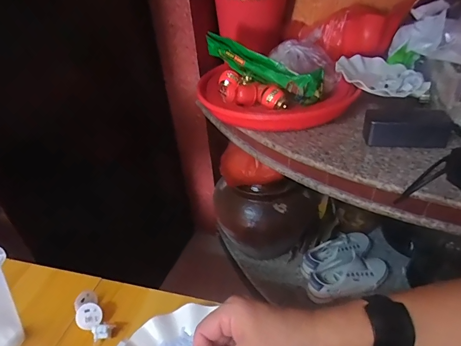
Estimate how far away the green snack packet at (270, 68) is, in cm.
72.1
